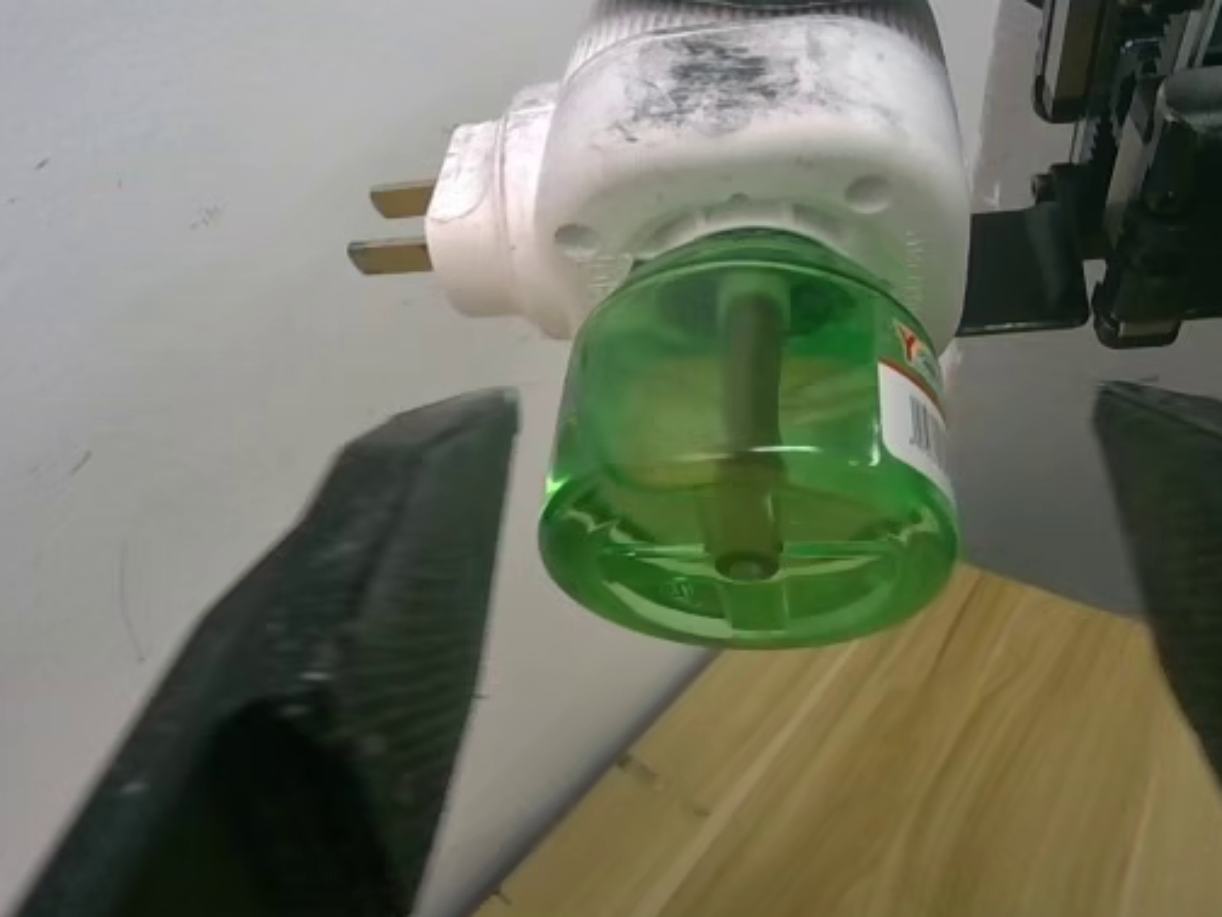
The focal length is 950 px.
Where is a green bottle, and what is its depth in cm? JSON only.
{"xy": [750, 493], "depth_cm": 8.8}
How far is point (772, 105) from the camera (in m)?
0.099
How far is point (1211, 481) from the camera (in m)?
0.078
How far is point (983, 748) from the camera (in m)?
0.408
